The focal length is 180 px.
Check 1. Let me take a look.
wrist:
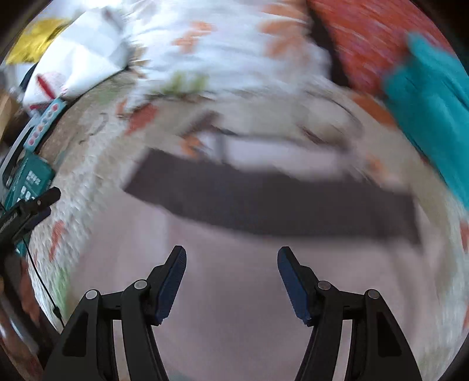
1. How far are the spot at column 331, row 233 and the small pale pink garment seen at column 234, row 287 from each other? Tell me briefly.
Just about 10.1 cm.
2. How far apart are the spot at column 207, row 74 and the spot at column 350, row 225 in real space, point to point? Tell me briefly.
roughly 31.5 cm
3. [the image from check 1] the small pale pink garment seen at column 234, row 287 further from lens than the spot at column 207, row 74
No.
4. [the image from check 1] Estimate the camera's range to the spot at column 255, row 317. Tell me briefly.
Somewhere near 12.9 cm.
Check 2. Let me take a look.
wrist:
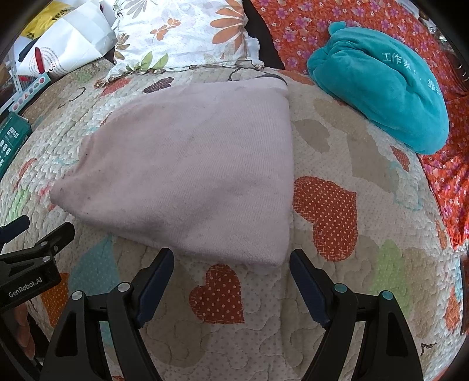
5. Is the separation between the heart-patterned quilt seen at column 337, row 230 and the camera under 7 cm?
No.
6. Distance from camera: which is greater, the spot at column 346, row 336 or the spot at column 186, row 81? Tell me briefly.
Looks like the spot at column 186, row 81.
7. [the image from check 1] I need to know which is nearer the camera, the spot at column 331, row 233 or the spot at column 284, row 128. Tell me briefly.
Pretty sure it's the spot at column 331, row 233.
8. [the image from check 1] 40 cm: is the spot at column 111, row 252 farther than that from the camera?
No.
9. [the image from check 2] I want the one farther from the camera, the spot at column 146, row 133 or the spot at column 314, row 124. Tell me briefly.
The spot at column 314, row 124.
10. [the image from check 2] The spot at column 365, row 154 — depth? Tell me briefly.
Its depth is about 20.8 cm.
